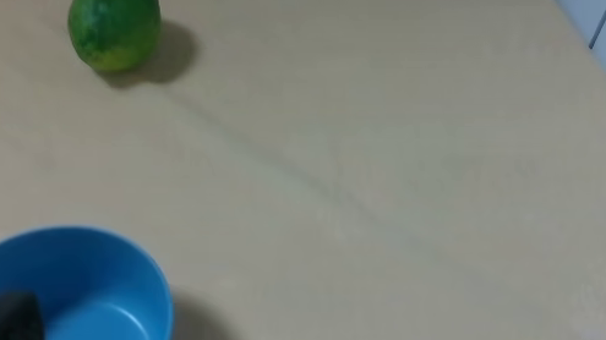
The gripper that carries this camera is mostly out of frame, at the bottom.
1. remaining gripper advance to the blue bowl @ [101, 240]?
A: 9.6 inches
B: 5.7 inches
C: 16.2 inches
D: 3.4 inches
A
2. left or right to line up w/ the blue bowl @ [101, 240]?
A: left
B: right
A
